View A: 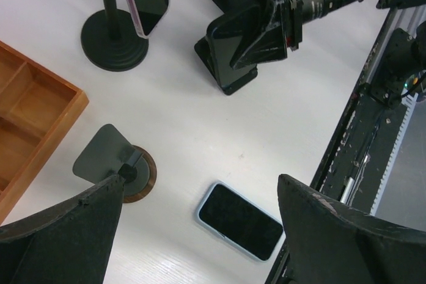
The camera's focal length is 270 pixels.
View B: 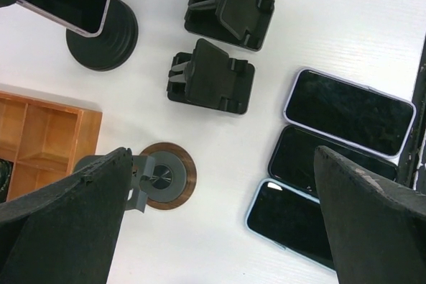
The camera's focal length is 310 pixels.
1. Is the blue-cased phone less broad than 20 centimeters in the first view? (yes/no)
Yes.
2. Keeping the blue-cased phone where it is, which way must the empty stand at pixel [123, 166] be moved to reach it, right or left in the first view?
Right.
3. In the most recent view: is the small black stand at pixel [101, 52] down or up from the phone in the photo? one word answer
Up.
